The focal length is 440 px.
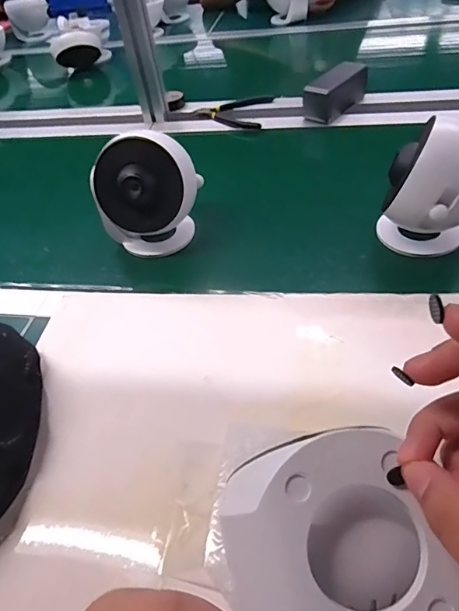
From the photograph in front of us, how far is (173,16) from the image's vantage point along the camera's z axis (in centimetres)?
128.4

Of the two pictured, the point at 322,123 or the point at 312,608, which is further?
the point at 322,123

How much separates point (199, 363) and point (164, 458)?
96 mm

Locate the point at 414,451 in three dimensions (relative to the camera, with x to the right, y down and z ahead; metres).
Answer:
(0.075, 0.059, 0.178)

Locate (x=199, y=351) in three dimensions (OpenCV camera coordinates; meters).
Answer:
(-0.029, 0.045, 0.424)

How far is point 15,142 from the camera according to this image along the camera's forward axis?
828mm

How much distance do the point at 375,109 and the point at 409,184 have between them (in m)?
0.42

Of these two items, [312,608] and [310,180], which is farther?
[310,180]

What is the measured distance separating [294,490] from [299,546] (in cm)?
2.1

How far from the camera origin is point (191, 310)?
462 mm

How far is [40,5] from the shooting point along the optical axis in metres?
1.32

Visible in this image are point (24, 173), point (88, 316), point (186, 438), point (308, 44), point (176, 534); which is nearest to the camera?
point (176, 534)

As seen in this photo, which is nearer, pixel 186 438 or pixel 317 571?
pixel 317 571

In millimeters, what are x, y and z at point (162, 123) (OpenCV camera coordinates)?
(-123, -337, 814)

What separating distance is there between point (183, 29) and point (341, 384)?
4.485 feet

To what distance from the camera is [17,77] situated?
1258mm

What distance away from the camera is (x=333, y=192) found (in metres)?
0.77

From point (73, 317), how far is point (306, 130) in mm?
518

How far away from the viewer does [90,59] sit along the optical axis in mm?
1083

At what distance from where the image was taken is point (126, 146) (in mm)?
483

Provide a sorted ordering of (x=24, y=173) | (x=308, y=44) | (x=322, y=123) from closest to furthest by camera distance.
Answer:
(x=322, y=123) → (x=24, y=173) → (x=308, y=44)

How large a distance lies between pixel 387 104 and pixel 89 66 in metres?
0.75

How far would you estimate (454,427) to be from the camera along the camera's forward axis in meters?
0.18
